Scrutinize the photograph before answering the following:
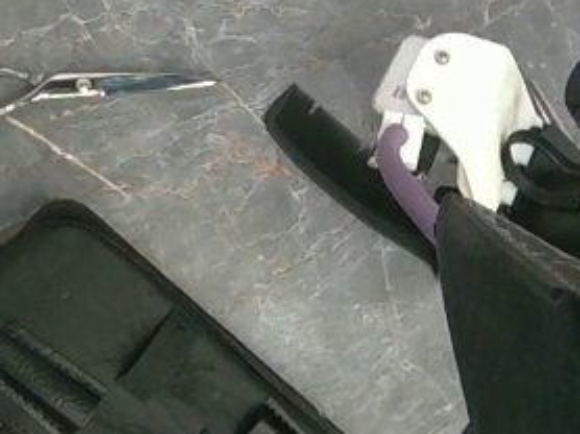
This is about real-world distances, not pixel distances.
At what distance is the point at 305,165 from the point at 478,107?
0.12m

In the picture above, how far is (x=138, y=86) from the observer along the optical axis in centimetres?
38.7

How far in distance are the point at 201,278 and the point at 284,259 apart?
1.86 inches

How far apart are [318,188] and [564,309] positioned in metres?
0.34

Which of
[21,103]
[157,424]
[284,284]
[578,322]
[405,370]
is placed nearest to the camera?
[578,322]

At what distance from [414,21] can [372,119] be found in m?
0.07

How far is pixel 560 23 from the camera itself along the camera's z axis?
1.727 feet

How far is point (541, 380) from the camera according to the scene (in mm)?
109

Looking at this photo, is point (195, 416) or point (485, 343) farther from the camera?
point (195, 416)

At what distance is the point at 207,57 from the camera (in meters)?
0.41

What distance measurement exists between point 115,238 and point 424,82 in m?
0.15

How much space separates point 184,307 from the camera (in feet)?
1.26

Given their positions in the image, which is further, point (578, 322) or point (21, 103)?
point (21, 103)

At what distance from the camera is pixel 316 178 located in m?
0.43

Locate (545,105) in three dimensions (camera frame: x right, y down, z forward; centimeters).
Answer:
(15.3, -6.8, 50.3)

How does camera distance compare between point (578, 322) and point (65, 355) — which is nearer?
point (578, 322)

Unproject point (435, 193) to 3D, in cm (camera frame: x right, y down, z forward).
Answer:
(5.9, -1.0, 34.4)

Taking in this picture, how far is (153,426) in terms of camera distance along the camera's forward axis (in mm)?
389

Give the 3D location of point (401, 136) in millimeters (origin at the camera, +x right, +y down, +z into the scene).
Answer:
(43, -32, 323)

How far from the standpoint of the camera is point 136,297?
37.6 cm

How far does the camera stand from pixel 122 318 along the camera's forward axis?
1.232 ft

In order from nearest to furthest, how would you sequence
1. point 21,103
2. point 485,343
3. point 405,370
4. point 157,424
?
1. point 485,343
2. point 21,103
3. point 157,424
4. point 405,370

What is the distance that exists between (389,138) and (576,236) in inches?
3.32
